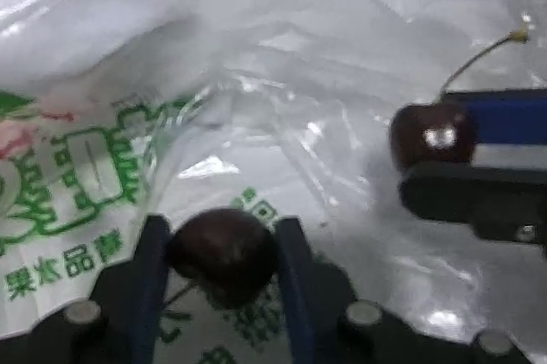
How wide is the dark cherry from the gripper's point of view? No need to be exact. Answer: Close to 27 mm.
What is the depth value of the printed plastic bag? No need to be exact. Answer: Estimated at 169 mm.
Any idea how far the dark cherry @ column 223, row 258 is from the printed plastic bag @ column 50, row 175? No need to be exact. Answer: That's roughly 94 mm.
